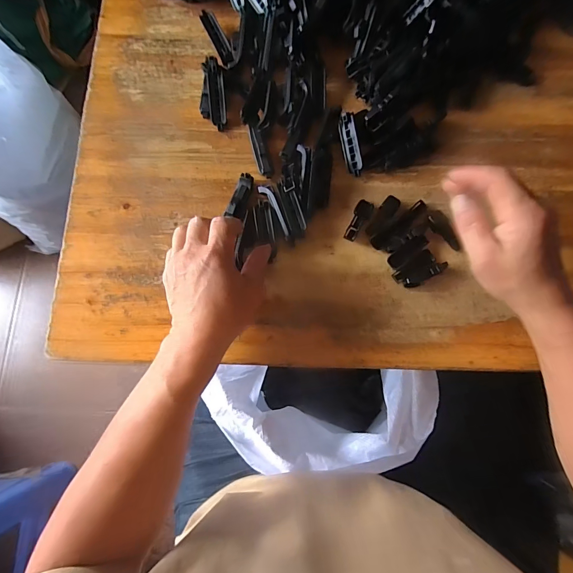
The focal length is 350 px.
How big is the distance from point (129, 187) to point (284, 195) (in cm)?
18.0

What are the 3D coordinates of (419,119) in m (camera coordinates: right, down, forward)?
(0.158, -0.199, 0.417)

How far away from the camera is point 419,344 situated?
0.370 meters

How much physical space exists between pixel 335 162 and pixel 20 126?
2.278ft

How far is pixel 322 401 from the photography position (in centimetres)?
70.6

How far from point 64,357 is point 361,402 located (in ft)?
1.740

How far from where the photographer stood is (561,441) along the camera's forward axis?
1.036ft

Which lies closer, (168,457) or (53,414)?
(168,457)

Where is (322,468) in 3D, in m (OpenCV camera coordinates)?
(0.046, 0.230, 0.444)

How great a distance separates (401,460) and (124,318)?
0.367 metres

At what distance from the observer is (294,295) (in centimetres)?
38.4

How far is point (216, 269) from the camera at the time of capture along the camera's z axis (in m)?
0.297

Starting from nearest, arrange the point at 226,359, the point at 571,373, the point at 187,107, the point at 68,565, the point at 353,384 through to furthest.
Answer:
the point at 68,565 → the point at 571,373 → the point at 226,359 → the point at 187,107 → the point at 353,384

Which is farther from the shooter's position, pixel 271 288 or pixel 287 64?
pixel 287 64

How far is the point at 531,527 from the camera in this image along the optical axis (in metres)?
0.468

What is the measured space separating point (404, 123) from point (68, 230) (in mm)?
404

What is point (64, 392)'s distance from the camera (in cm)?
113.4

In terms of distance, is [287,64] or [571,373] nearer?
[571,373]

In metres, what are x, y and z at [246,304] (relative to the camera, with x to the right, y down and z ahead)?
(-0.036, 0.016, 0.316)

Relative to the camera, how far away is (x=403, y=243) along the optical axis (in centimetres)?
38.6

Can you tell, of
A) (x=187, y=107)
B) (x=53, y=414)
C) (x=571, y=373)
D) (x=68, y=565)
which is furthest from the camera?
(x=53, y=414)

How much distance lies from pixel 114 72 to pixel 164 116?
9.2 centimetres

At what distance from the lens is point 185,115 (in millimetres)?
426
